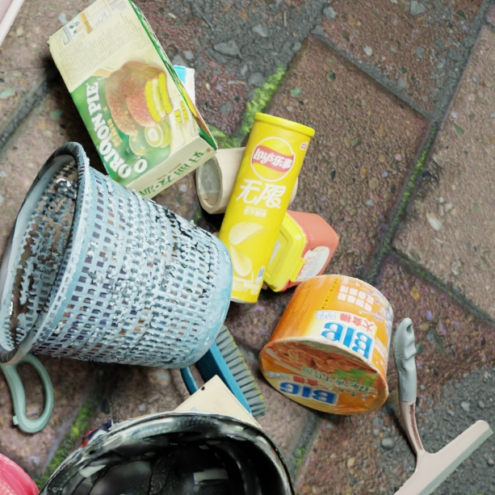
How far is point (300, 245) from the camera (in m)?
0.88
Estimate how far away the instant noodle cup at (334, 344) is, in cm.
87.6
